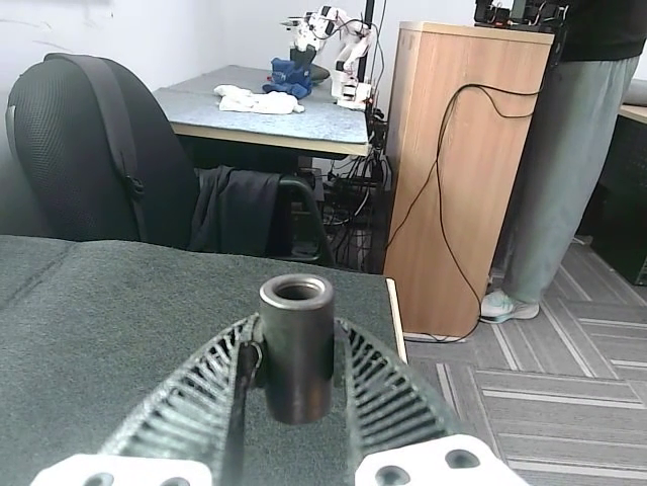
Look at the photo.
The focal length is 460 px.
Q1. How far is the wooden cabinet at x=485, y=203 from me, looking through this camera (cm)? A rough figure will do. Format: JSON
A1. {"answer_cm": 107}

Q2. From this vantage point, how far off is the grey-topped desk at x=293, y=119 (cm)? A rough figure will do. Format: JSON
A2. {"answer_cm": 86}

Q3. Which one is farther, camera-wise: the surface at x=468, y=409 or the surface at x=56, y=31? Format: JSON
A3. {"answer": "surface at x=468, y=409"}

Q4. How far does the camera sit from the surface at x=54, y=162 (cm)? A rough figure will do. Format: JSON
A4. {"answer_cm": 46}

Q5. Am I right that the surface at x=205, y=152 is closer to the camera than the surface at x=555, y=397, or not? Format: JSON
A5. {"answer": true}

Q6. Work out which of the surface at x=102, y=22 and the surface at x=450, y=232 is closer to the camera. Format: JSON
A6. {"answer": "surface at x=102, y=22"}

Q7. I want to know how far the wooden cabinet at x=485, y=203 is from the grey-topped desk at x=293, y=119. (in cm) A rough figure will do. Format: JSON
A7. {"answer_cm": 50}

